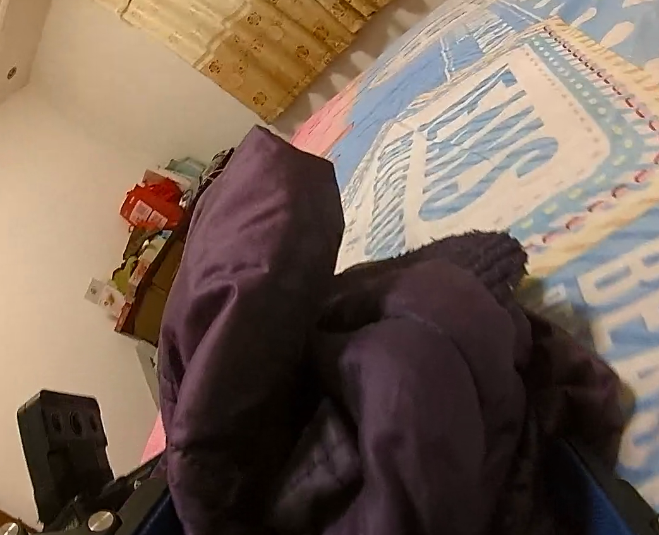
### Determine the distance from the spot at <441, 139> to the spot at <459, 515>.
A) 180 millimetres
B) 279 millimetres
B

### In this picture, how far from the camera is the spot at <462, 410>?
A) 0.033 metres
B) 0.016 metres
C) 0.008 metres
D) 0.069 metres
D

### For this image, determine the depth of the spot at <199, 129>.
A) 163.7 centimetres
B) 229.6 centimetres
B

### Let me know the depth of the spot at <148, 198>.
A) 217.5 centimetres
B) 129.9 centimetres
A

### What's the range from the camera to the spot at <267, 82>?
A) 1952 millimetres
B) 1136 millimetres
A

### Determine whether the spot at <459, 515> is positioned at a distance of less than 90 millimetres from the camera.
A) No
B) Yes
B

